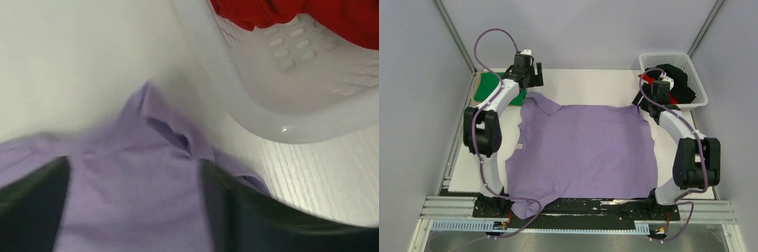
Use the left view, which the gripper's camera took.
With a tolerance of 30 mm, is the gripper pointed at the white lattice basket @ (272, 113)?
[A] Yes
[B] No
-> B
